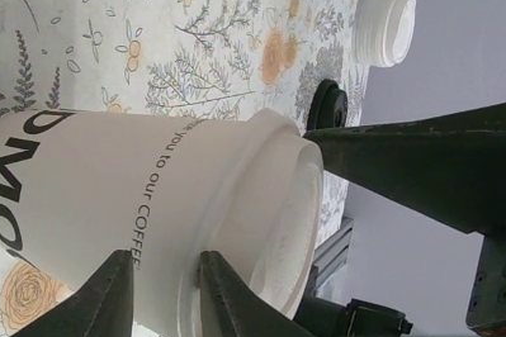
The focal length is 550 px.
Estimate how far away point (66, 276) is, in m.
0.195
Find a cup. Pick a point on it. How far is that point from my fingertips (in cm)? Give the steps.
Where the fingertips would meet: pixel (167, 253), depth ≈ 14.9 cm
Cup: pixel (95, 184), depth ≈ 17.9 cm
Ahead = object depth - fingertip depth = 17.9 - 14.9 = 3.0 cm
Right of the fingertips ≈ -2.4 cm
Down from the fingertips ≈ -1.9 cm
Total distance = √(ahead² + right² + down²) = √(3.0² + (-2.4)² + (-1.9)²) = 4.3 cm
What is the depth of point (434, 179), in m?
0.187
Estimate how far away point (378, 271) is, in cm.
89.6
